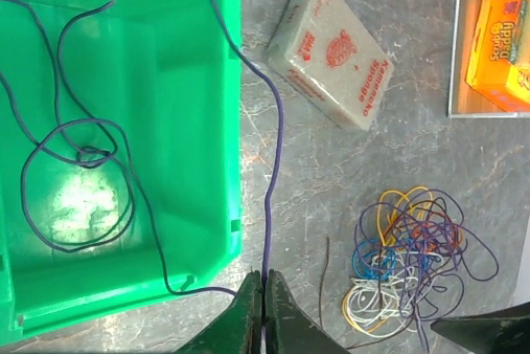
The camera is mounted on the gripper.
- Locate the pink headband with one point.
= no pink headband in view
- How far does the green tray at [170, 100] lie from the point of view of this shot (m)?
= 0.242
